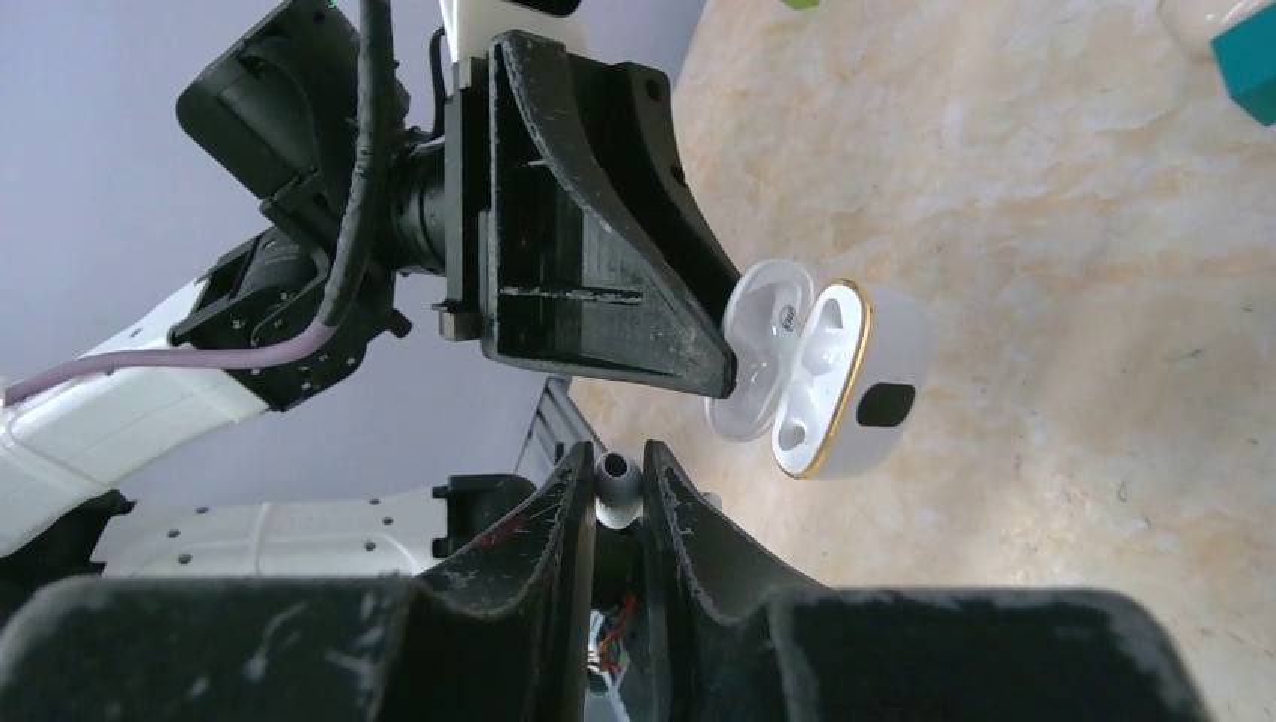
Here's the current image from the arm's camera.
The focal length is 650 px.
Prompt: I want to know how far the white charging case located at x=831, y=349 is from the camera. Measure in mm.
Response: Close to 160 millimeters.

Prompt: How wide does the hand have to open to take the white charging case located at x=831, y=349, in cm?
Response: About 4.6 centimeters across.

